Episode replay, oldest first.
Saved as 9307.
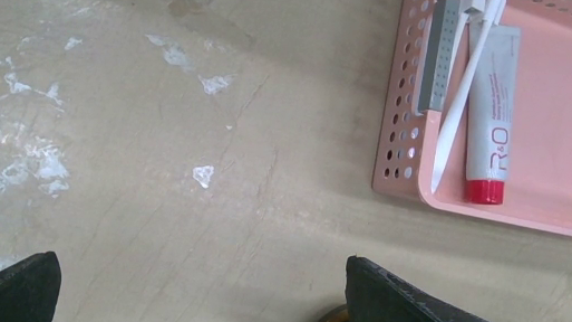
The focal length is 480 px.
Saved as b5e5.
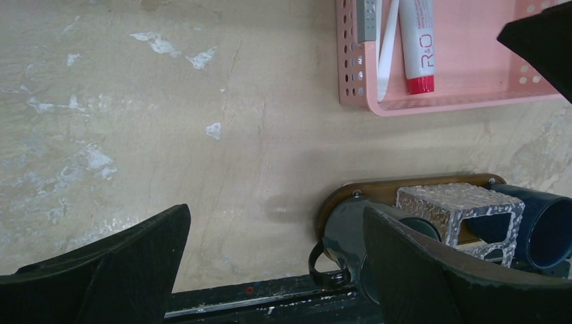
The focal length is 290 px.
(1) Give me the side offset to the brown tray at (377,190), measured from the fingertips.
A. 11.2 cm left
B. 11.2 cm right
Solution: B.
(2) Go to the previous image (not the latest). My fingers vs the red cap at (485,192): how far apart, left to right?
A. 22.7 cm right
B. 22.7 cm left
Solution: A.
